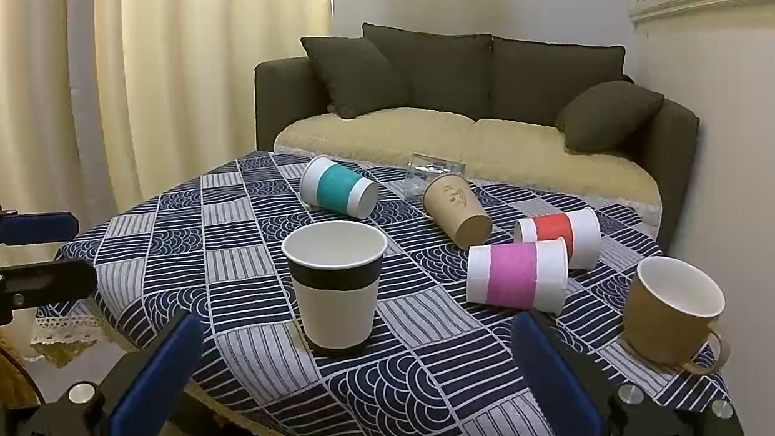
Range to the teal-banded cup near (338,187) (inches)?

Roughly 20.1 inches.

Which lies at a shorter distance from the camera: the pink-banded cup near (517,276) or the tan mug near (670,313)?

Going with the tan mug.

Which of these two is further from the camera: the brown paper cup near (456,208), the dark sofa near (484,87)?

The dark sofa, by depth.

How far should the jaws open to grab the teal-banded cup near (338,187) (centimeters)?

Probably around 6.7 centimeters.

